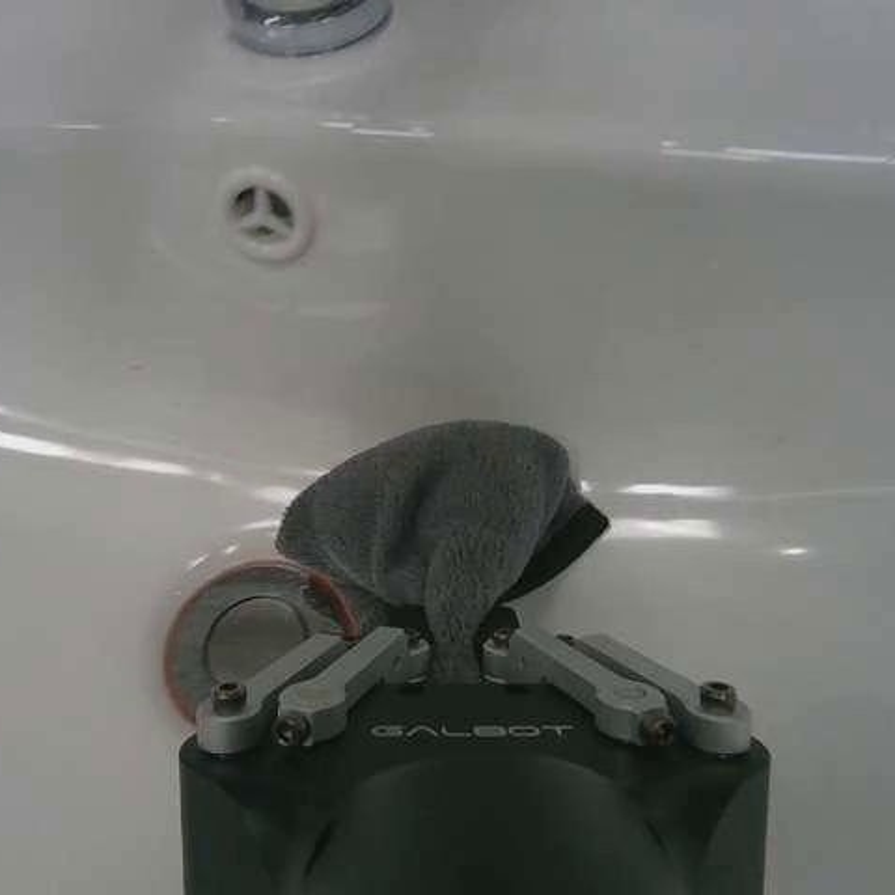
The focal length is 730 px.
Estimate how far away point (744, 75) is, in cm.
19.5
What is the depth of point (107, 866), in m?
0.218
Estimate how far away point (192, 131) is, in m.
0.202
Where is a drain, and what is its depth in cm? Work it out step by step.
Pixel: (267, 219)
Endpoints: (267, 170), (267, 260)
Apparent span = 260 − 170 = 90 px
Actual span ≈ 2.6 cm
Distance = focal length × actual span / apparent span = 730 × 2.6 / 90 = 21.1 cm
